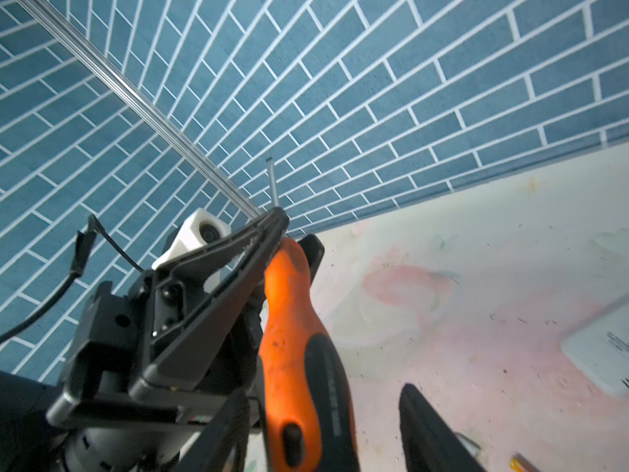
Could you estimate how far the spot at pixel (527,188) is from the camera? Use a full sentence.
In camera coordinates, the spot at pixel (527,188) has a depth of 0.408 m.
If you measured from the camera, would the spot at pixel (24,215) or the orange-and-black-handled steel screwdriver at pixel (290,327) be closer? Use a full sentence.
Looking at the spot at pixel (24,215) and the orange-and-black-handled steel screwdriver at pixel (290,327), what sits nearer the lens is the orange-and-black-handled steel screwdriver at pixel (290,327).
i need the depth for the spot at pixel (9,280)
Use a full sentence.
The z-distance from the camera to the spot at pixel (9,280) is 0.509 m.
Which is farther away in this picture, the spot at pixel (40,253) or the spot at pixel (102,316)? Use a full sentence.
Of the two, the spot at pixel (40,253) and the spot at pixel (102,316), the farther is the spot at pixel (40,253).
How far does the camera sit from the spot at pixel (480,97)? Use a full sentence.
From the look of it, the spot at pixel (480,97) is 0.410 m from the camera.
